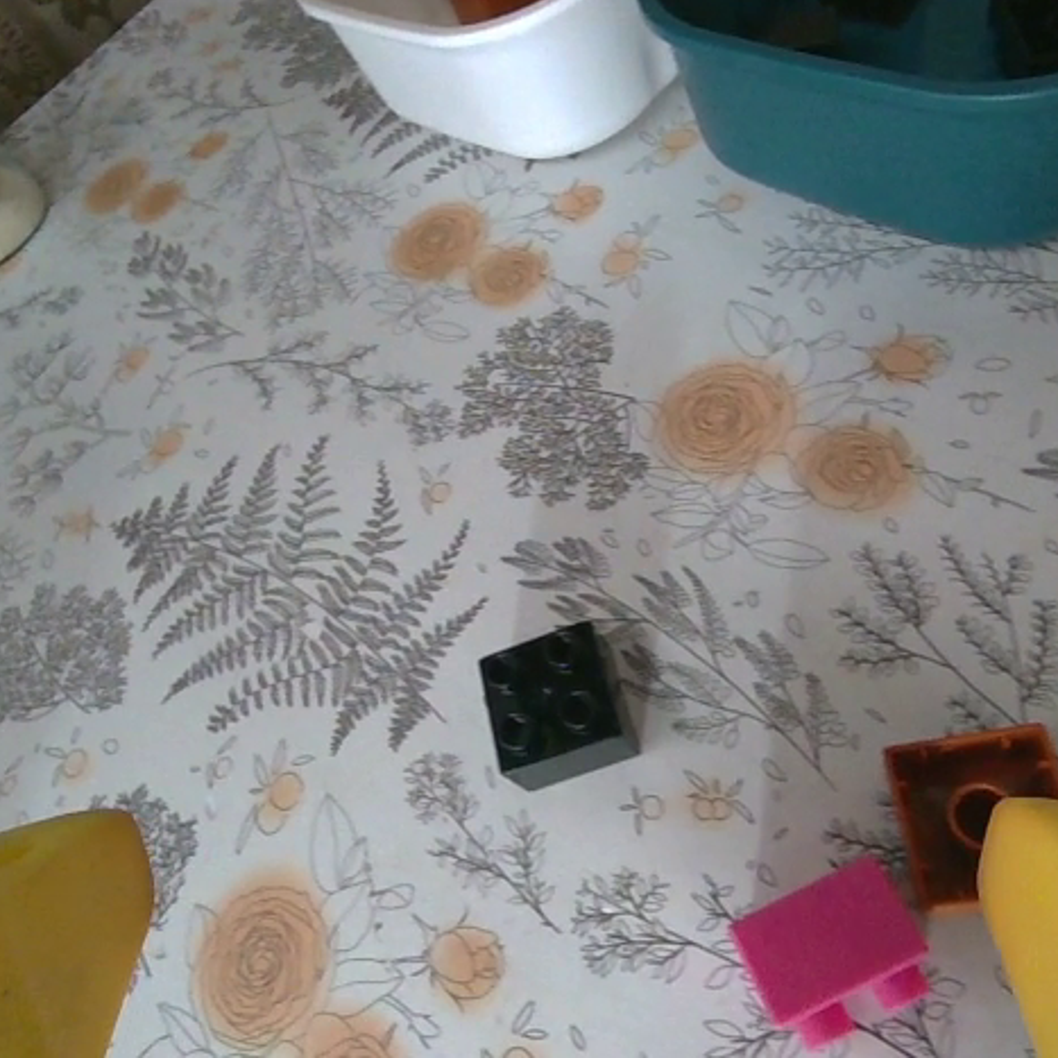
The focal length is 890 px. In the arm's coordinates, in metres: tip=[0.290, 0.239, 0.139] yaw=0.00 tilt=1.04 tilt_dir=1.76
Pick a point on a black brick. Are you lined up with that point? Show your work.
Black brick: pixel (558, 701)
Where the gripper would land if it went straight down: (738, 964)
Error right in the picture ≈ -0.033 m
Error up in the picture ≈ 0.057 m
Picture right, in the arm's axes = (cos(yaw), sin(yaw)) = (cos(0.00), sin(0.00)) = (1.000, 0.000)
Picture up, in the arm's axes = (-sin(yaw), cos(yaw)) = (0.000, 1.000)
Move = error right × picture right + error up × picture up = -0.033 × (1.000, 0.000) + 0.057 × (0.000, 1.000) = (-0.033, 0.057) m
Goal = tip + move = (0.290, 0.239) + (-0.033, 0.057) = (0.257, 0.296) m
Length of the move = √((-0.033)² + 0.057²) = 0.066 m
Lined up (within 0.02 m)? 0.066 ≥ 0.02, so no
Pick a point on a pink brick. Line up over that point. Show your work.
Pink brick: pixel (834, 943)
Where the gripper would land if it went straight down: (738, 964)
Error right in the picture ≈ 0.022 m
Error up in the picture ≈ 0.000 m
Picture right, in the arm's axes = (cos(yaw), sin(yaw)) = (cos(0.00), sin(0.00)) = (1.000, 0.000)
Picture up, in the arm's axes = (-sin(yaw), cos(yaw)) = (0.000, 1.000)
Move = error right × picture right + error up × picture up = 0.022 × (1.000, 0.000) + 0.000 × (0.000, 1.000) = (0.022, 0.000) m
Goal = tip + move = (0.290, 0.239) + (0.022, 0.000) = (0.312, 0.239) m
Length of the move = √(0.022² + 0.000²) = 0.022 m
Lined up to begin with (within 0.02 m)? 0.022 ≥ 0.02, so no
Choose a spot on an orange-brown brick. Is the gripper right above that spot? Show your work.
Orange-brown brick: pixel (968, 791)
Where the gripper would land if it went straight down: (738, 964)
Error right in the picture ≈ 0.052 m
Error up in the picture ≈ 0.026 m
Picture right, in the arm's axes = (cos(yaw), sin(yaw)) = (cos(0.00), sin(0.00)) = (1.000, 0.000)
Picture up, in the arm's axes = (-sin(yaw), cos(yaw)) = (0.000, 1.000)
Move = error right × picture right + error up × picture up = 0.052 × (1.000, 0.000) + 0.026 × (0.000, 1.000) = (0.052, 0.026) m
Goal = tip + move = (0.290, 0.239) + (0.052, 0.026) = (0.342, 0.265) m
Length of the move = √(0.052² + 0.026²) = 0.058 m
Lined up (within 0.02 m)? 0.058 ≥ 0.02, so no
